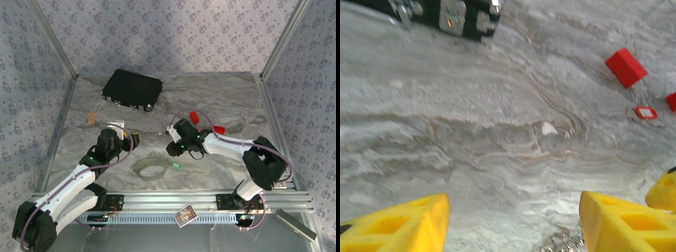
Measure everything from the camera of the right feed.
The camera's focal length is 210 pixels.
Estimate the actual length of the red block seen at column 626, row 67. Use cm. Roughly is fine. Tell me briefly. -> Roughly 6 centimeters.
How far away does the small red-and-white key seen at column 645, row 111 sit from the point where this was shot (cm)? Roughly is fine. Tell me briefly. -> Roughly 34 centimeters from the viewpoint.
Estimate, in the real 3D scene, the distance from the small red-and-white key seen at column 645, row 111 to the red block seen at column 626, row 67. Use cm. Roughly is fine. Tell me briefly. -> 8 centimeters or so.
